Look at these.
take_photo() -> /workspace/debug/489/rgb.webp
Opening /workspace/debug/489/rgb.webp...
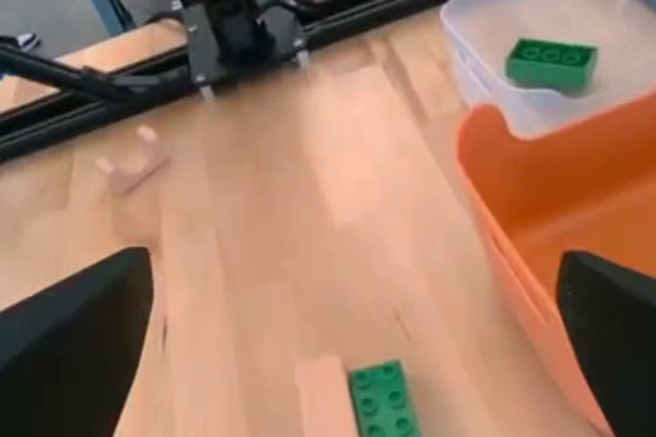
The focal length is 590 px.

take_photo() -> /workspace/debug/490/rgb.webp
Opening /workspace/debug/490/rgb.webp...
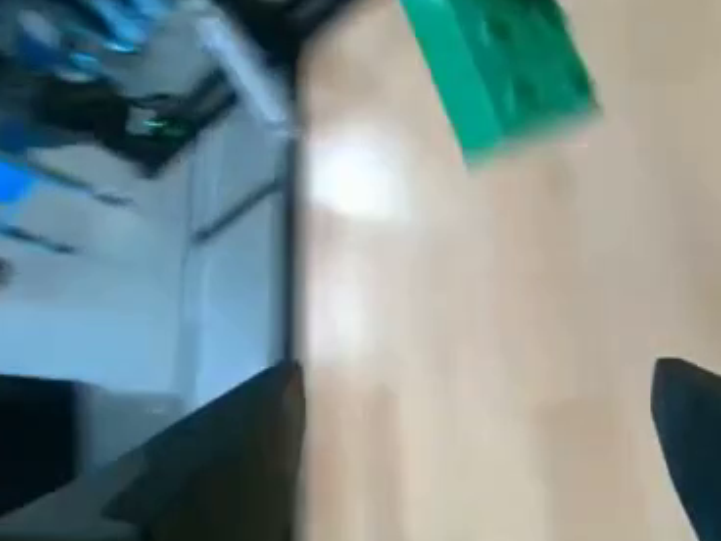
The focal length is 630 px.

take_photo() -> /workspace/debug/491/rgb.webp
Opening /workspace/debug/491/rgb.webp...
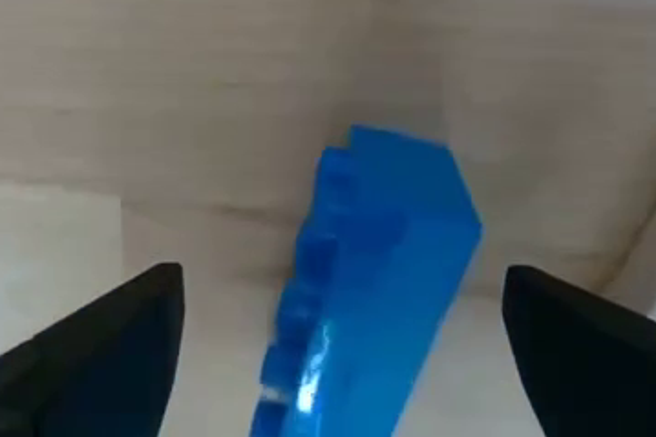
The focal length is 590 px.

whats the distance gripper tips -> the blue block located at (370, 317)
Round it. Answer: 2 centimeters
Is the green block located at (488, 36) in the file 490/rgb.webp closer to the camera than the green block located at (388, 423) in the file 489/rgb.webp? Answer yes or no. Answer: Yes
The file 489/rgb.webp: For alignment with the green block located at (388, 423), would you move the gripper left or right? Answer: Right
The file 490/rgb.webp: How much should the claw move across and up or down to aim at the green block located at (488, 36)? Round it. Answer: Right by 0 centimeters, up by 6 centimeters
